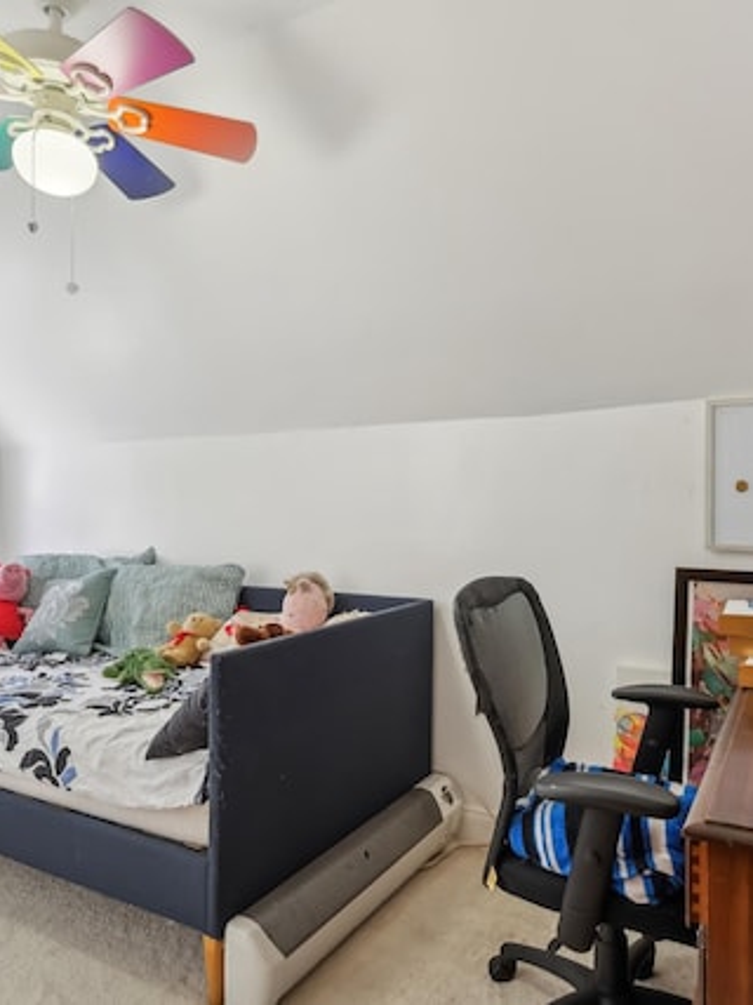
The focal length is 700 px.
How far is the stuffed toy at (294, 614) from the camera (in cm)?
252.7
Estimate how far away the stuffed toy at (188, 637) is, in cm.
267.2
